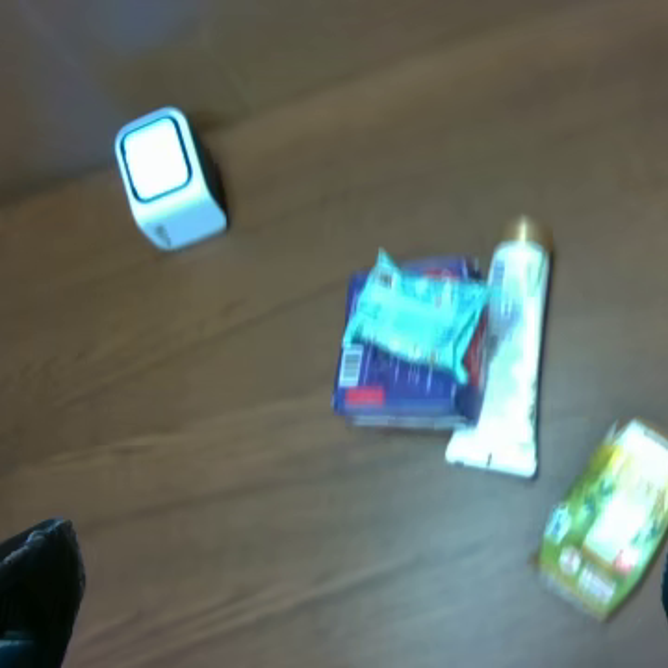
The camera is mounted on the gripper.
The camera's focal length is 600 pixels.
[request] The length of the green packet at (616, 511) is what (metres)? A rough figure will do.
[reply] 0.13 metres
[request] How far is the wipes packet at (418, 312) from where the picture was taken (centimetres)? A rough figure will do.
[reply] 48 centimetres
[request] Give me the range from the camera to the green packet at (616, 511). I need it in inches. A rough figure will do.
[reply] 17 inches
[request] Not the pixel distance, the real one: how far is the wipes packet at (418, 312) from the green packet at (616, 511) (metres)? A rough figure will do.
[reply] 0.20 metres
